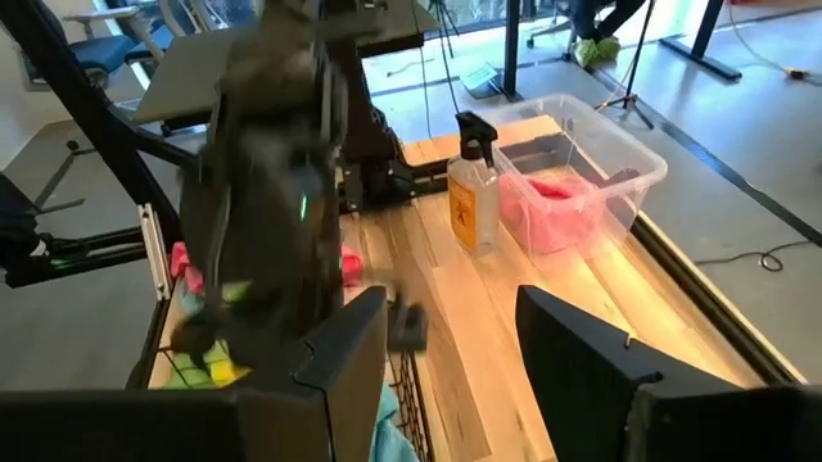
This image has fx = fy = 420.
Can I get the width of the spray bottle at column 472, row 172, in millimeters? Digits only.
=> 73
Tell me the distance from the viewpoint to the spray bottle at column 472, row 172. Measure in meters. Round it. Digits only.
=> 0.57
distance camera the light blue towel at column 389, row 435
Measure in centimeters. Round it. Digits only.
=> 42
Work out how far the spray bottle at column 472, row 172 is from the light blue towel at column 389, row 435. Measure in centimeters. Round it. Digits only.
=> 34
